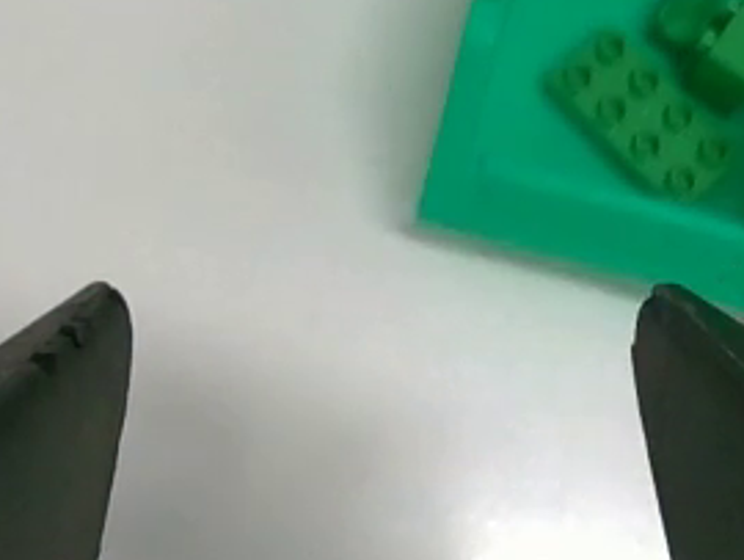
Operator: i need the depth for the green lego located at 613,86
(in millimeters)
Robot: approximately 364 mm
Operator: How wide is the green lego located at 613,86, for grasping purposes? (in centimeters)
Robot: approximately 3 cm
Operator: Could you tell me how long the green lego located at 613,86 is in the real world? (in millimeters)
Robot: approximately 64 mm
